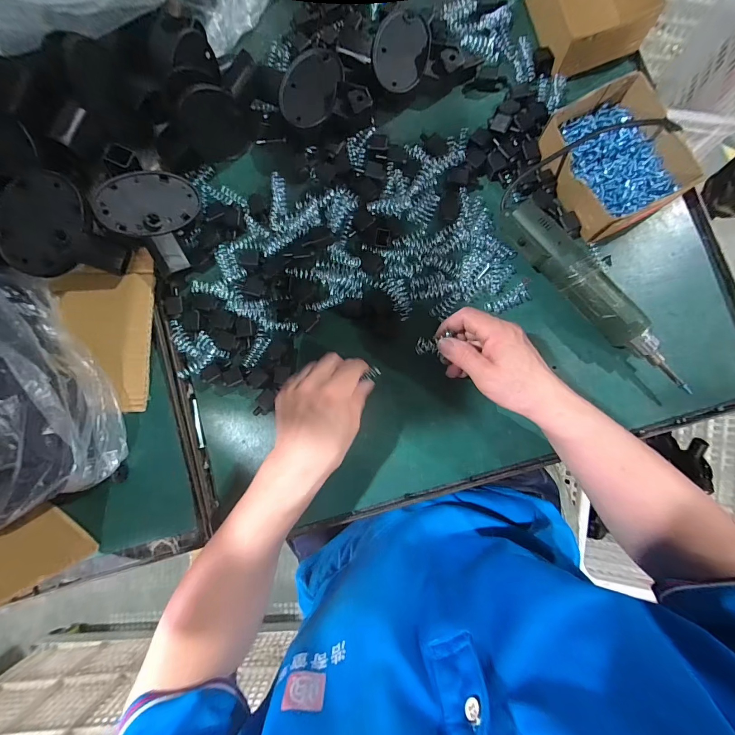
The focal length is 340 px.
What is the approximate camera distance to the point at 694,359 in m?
0.382

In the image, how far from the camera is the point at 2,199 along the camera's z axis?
1.099 feet

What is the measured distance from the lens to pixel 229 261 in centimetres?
40.6

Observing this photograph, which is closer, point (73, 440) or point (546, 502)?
point (73, 440)

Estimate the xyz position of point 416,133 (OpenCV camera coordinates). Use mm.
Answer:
(60, -286, 417)

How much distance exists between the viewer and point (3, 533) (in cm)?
33.6

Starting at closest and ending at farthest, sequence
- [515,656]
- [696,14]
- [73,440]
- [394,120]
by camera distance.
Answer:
[515,656] → [73,440] → [394,120] → [696,14]

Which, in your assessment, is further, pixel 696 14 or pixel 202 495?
pixel 696 14

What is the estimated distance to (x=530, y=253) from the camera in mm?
369

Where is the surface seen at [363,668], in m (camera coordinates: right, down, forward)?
(-0.003, 0.201, 0.228)

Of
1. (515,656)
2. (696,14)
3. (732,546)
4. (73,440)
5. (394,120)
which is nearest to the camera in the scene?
(515,656)

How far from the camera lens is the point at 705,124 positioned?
2.347 ft

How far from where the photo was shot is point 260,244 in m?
0.407

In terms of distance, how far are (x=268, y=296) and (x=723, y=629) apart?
1.540 ft

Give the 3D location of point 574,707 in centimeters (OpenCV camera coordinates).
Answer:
(11.1, 18.2, 18.3)

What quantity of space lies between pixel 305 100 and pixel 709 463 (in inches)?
49.51

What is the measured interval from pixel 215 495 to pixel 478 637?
30.1 cm

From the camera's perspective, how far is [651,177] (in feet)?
1.216

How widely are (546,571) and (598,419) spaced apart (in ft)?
0.443

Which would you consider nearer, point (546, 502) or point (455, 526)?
point (455, 526)

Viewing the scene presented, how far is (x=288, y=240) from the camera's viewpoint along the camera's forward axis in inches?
15.88

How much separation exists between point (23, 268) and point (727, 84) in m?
1.353

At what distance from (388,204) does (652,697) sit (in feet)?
1.474
